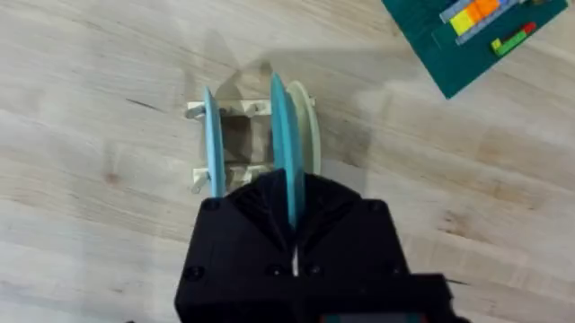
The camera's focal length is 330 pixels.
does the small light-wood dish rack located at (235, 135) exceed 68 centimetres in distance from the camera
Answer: nope
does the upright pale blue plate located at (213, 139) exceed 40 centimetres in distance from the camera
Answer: nope
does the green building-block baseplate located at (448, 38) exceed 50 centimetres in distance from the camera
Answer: nope
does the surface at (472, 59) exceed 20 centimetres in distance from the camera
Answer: yep
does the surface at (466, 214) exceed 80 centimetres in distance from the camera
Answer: nope
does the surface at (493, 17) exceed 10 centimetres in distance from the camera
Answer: yep
